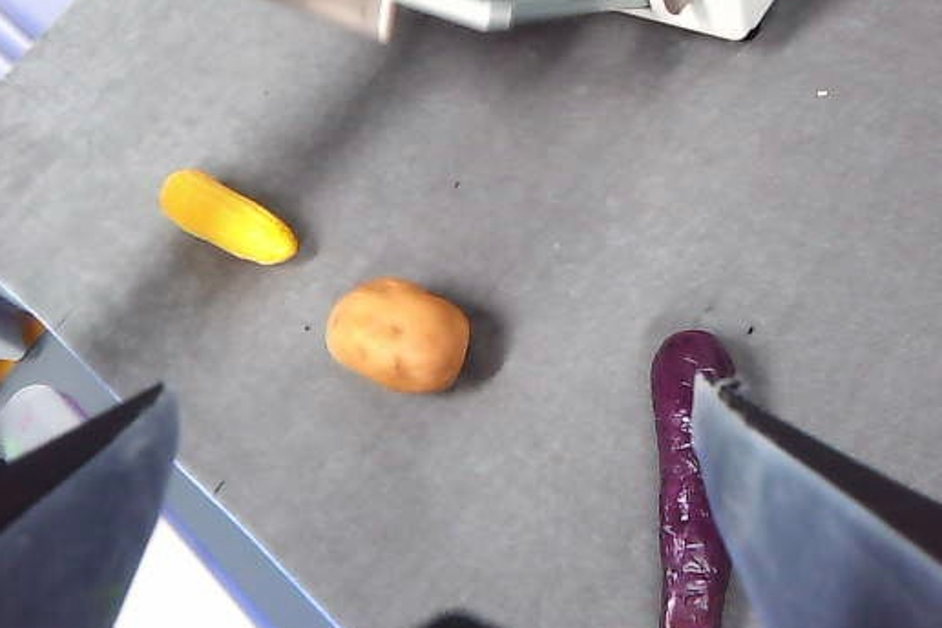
Q1. Tell me how far the end effector's fingertips are from the eggplant. Give it in inches. Round it. Don't use digits.
A1. Eleven inches.

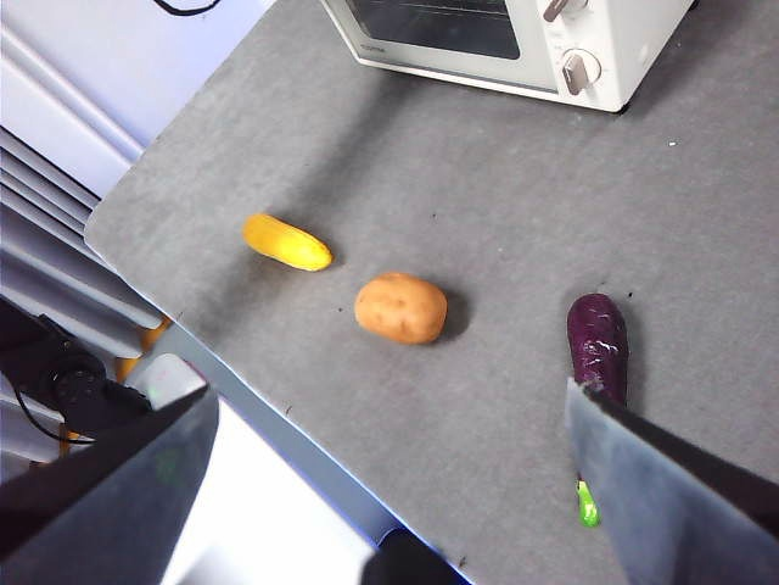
Q2. Tell me how far the end effector's fingertips are from the potato. Give it in inches. Round it. Don't use digits.
A2. Thirteen inches.

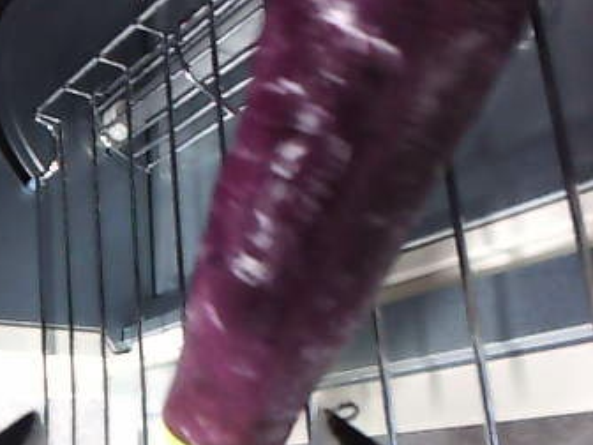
Q3. Tell me how far the end effector's fingertips are from the eggplant at pixel [366, 156]. Give it in inches. Round it. Don't use digits.
A3. Two inches.

